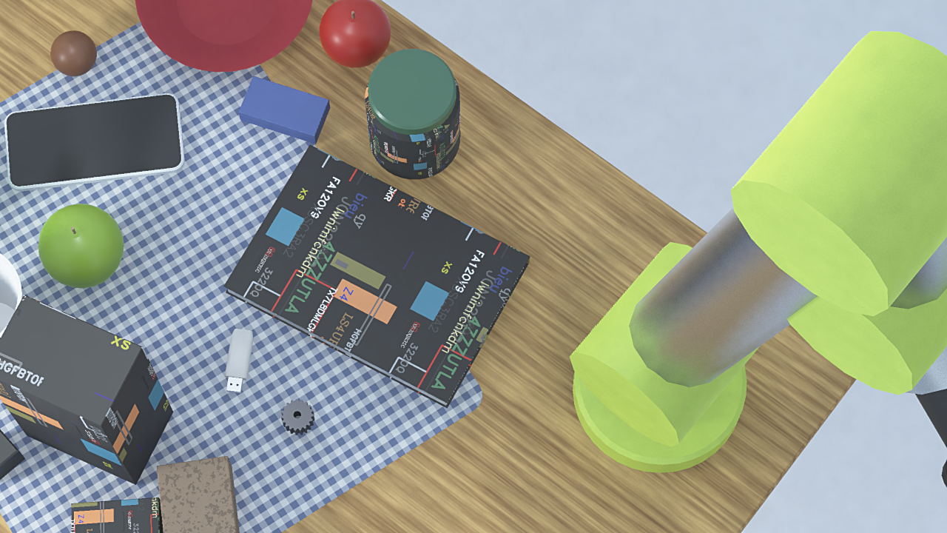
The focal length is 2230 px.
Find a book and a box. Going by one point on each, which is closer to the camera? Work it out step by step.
Book: pixel (377, 275), depth ≈ 187.2 cm
Box: pixel (81, 389), depth ≈ 166.5 cm
Compare the depths: 166.5 < 187.2
Closer to the camera: box
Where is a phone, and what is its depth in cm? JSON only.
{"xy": [94, 142], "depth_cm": 192.1}
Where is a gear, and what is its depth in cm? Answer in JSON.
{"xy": [295, 411], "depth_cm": 183.6}
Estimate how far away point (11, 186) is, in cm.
191.2
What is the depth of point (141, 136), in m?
1.922
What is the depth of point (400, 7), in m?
2.750
